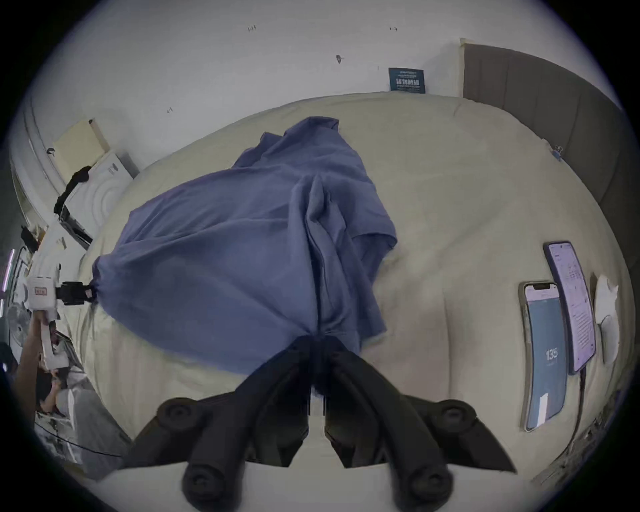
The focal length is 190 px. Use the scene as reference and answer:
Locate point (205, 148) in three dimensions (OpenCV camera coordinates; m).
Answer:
(-0.420, -0.394, 0.537)

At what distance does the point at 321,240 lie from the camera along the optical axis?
153 mm

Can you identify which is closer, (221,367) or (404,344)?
(404,344)

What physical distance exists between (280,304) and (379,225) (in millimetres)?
109

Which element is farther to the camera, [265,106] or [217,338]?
[265,106]

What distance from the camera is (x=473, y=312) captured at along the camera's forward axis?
4.57 inches

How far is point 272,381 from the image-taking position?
0.213 feet

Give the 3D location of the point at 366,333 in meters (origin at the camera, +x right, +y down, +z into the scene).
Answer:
(0.033, 0.055, 0.127)

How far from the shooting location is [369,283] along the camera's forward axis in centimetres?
13.9

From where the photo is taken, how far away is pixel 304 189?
191 mm

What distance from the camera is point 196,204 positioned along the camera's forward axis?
262mm

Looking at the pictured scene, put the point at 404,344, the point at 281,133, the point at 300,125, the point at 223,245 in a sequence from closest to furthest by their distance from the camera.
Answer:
the point at 404,344 < the point at 223,245 < the point at 300,125 < the point at 281,133

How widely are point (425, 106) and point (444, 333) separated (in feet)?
1.932

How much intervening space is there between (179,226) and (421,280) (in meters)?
0.332

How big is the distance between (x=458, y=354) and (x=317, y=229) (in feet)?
0.503

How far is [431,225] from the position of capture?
0.165 meters

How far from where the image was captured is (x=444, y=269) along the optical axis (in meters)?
0.140

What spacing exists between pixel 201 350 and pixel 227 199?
0.201m

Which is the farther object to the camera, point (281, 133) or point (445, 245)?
point (281, 133)

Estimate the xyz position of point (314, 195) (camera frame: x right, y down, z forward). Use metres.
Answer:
(-0.005, -0.059, 0.178)

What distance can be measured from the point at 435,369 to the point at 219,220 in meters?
0.276

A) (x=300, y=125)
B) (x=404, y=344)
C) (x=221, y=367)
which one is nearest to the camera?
(x=404, y=344)

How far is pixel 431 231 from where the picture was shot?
162 mm
